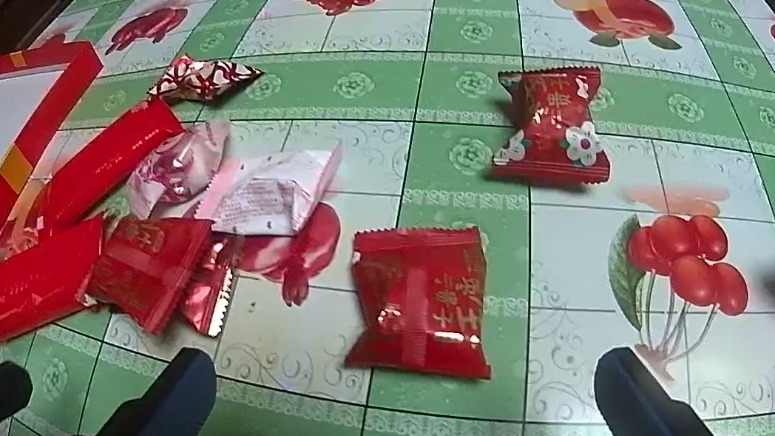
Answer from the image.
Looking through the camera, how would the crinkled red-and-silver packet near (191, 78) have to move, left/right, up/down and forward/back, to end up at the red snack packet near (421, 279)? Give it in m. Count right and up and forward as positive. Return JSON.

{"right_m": 0.136, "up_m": -0.108, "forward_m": -0.083}

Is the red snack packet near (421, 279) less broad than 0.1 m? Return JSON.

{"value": true}

